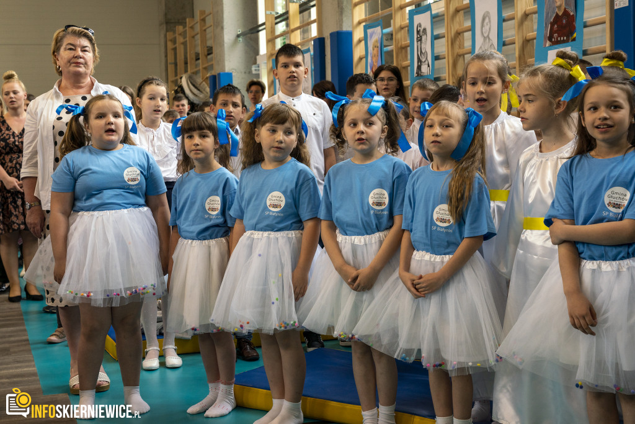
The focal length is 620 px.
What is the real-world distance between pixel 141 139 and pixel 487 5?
282 centimetres

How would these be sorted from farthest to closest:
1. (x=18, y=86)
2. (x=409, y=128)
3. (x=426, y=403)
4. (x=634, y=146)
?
(x=18, y=86) > (x=409, y=128) > (x=426, y=403) > (x=634, y=146)

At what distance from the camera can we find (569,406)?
2.03 m

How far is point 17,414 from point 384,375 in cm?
158

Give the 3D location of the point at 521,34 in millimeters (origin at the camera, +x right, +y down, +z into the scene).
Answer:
(1509, -1310, 4547)

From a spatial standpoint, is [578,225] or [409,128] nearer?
[578,225]

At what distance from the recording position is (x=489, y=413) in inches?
94.6

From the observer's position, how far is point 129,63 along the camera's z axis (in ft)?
44.9

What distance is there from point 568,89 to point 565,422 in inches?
43.4

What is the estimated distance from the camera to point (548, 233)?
2.12 meters

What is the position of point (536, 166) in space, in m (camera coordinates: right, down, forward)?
(0.77, -0.16, 2.18)

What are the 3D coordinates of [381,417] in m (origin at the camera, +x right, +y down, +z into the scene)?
(0.24, 0.77, 2.30)

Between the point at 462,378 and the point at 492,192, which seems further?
the point at 492,192

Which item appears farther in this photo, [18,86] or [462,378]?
[18,86]

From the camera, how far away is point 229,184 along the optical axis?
2779 millimetres

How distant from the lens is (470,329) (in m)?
2.04

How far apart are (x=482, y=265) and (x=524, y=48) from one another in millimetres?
2989

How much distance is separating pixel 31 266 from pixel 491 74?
7.23 ft

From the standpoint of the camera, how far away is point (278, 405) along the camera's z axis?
8.35 feet

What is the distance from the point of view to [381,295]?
225cm

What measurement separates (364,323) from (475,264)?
0.45 m

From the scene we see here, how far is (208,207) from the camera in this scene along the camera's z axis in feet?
9.05

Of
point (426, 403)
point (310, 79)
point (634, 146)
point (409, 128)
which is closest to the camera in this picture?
point (634, 146)
